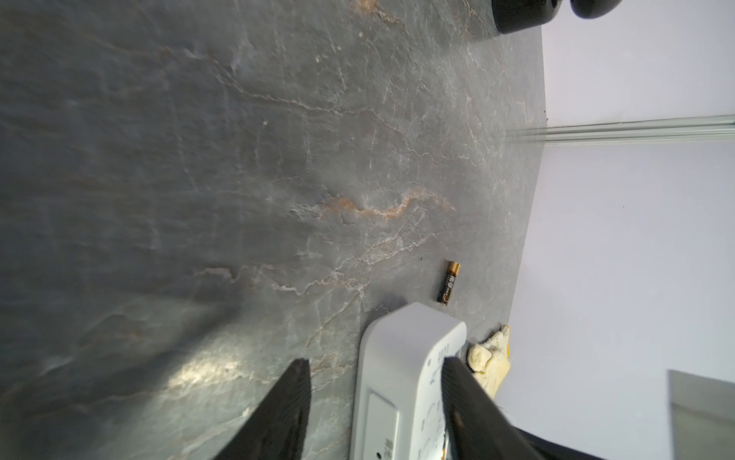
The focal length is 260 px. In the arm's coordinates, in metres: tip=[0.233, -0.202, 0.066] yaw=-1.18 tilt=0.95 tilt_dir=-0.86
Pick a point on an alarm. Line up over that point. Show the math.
Alarm: pixel (410, 358)
Going straight down, the gripper lands at: (289, 326)
Offset right in the image ≈ 0.049 m
Offset up in the image ≈ -0.029 m
Image right, in the arm's axes = (cos(yaw), sin(yaw)) = (cos(-1.18), sin(-1.18)) = (0.381, -0.925)
Image up, in the arm's axes = (-sin(yaw), cos(yaw)) = (0.925, 0.381)
Move = offset right × image right + offset up × image up = 0.049 × (0.381, -0.925) + (-0.029) × (0.925, 0.381) = (-0.008, -0.056) m
Target = tip + move = (0.233, -0.202) + (-0.008, -0.056) = (0.225, -0.258) m
Length of the move = √((-0.008)² + (-0.056)²) = 0.057 m
Lined up already (within 0.02 m)? 0.057 ≥ 0.02, so no
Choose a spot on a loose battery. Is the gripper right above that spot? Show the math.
Loose battery: pixel (449, 283)
Going straight down, the gripper lands at: (289, 326)
Offset right in the image ≈ 0.178 m
Offset up in the image ≈ -0.038 m (as if seen from straight overhead; perspective puts the point's pixel above the landing spot)
Image right, in the arm's axes = (cos(yaw), sin(yaw)) = (cos(-1.18), sin(-1.18)) = (0.381, -0.925)
Image up, in the arm's axes = (-sin(yaw), cos(yaw)) = (0.925, 0.381)
Move = offset right × image right + offset up × image up = 0.178 × (0.381, -0.925) + (-0.038) × (0.925, 0.381) = (0.033, -0.179) m
Target = tip + move = (0.233, -0.202) + (0.033, -0.179) = (0.266, -0.381) m
Length of the move = √(0.033² + (-0.179)²) = 0.182 m
Lined up (within 0.02 m)? 0.182 ≥ 0.02, so no
